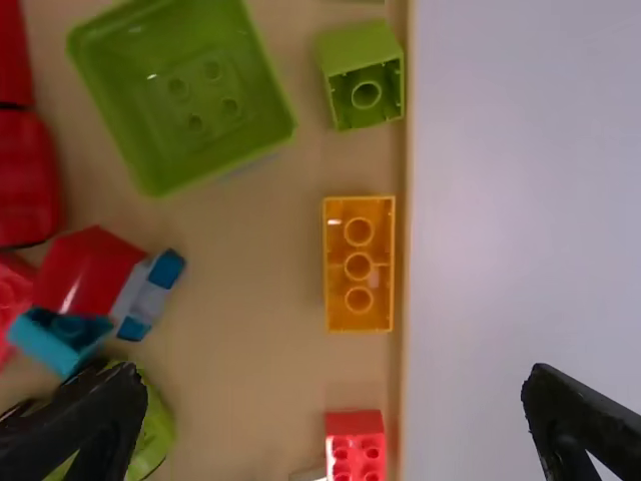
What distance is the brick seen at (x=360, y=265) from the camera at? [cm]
The depth at the brick seen at (x=360, y=265) is 17.9 centimetres.
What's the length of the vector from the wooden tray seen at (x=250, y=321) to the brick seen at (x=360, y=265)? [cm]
From the wooden tray seen at (x=250, y=321) to the brick seen at (x=360, y=265) it is 6.9 centimetres.
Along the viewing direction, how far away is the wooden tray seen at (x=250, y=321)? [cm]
The camera sees the wooden tray seen at (x=250, y=321) at a depth of 20.7 centimetres.
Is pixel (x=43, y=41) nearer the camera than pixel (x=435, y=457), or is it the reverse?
In this photo, of pixel (x=43, y=41) and pixel (x=435, y=457), the one closer to the camera is pixel (x=43, y=41).
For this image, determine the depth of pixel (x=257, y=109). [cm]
The estimated depth of pixel (x=257, y=109) from the camera is 15.8 centimetres.
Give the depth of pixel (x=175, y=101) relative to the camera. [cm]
Judging by eye, pixel (x=175, y=101) is 15.4 centimetres from the camera.
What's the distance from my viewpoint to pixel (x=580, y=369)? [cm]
The depth of pixel (x=580, y=369) is 22.2 centimetres.
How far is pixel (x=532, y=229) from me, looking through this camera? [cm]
The depth at pixel (x=532, y=229) is 20.2 centimetres.
